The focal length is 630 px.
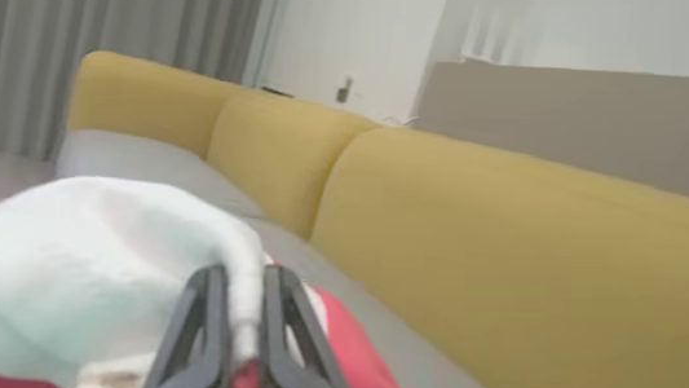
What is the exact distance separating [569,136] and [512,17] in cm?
72.0

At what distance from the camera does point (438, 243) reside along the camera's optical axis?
3.964 ft

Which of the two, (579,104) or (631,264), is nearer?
(631,264)

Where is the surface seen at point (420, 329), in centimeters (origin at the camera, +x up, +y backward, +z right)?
(-25.1, -118.9, 13.8)

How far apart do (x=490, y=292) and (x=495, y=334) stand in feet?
0.227

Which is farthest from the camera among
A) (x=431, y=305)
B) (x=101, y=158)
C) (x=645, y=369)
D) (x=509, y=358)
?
(x=101, y=158)

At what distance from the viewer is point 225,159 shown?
2.427m

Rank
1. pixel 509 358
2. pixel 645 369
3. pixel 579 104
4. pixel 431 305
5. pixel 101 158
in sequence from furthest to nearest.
pixel 101 158 > pixel 579 104 > pixel 431 305 > pixel 509 358 > pixel 645 369

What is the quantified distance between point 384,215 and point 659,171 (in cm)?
51.1

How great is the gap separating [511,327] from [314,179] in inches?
33.34

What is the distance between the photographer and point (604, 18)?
1800 millimetres

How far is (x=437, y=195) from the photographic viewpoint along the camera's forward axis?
125.3 cm

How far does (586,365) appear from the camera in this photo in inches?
34.09

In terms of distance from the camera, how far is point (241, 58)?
362.5 centimetres

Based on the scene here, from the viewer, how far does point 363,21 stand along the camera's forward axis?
2.393m

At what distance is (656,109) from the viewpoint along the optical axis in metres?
1.273

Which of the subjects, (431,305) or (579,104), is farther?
(579,104)

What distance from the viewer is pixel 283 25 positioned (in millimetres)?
3190

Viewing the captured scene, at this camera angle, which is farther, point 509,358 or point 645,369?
point 509,358

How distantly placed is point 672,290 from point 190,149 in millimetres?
2184

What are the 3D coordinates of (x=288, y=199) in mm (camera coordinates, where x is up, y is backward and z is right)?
(-18, -1817, -161)

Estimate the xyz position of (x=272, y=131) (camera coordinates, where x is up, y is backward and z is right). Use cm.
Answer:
(20.4, -207.7, -23.8)

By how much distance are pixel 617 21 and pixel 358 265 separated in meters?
0.943
